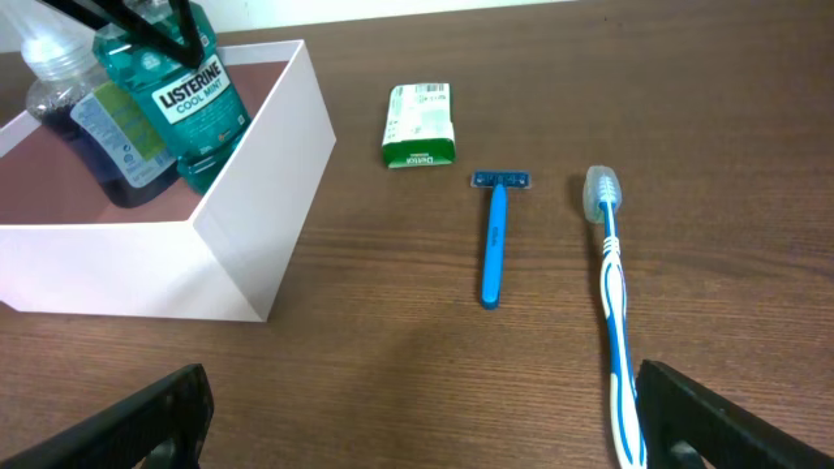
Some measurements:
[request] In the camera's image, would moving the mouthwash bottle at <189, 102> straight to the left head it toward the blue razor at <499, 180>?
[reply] no
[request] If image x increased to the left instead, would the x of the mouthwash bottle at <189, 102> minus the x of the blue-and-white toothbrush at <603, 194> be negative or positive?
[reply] positive
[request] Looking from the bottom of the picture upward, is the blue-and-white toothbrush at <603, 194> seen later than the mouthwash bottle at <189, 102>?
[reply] no
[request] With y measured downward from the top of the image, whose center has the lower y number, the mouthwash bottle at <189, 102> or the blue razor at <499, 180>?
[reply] the mouthwash bottle
